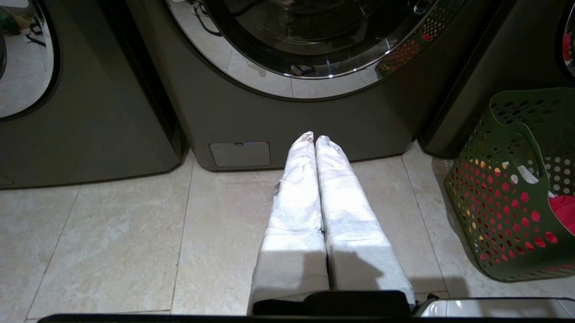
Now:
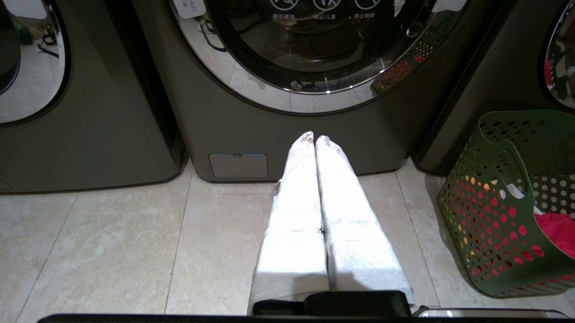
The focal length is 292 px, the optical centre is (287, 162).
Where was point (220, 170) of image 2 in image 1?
[222, 159]
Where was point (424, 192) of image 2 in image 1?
[431, 176]
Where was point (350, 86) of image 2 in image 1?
[354, 69]
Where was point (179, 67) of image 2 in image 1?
[173, 54]
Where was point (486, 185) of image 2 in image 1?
[497, 169]
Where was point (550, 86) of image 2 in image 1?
[567, 61]
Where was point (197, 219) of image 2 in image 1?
[201, 209]
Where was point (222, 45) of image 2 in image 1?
[216, 30]
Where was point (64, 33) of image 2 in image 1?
[50, 22]
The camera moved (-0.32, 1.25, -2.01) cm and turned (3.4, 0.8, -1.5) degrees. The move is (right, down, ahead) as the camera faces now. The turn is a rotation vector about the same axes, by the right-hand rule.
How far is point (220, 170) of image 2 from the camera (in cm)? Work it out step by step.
Match in image 1: (222, 159)
Lens distortion: small
With the camera's turn undone = (222, 159) rotated by (-3.4, -0.8, 1.5) degrees = (218, 175)
Shift in y = 175 - 170 = 5 px, too small to triangulate
Depth ≈ 84.5 cm
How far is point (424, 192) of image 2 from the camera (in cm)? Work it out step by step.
Match in image 1: (431, 176)
Lens distortion: small
With the camera's turn undone = (431, 176) rotated by (-3.4, -0.8, 1.5) degrees = (426, 197)
Shift in y = 197 - 192 = 5 px, too small to triangulate
Depth ≈ 90.9 cm
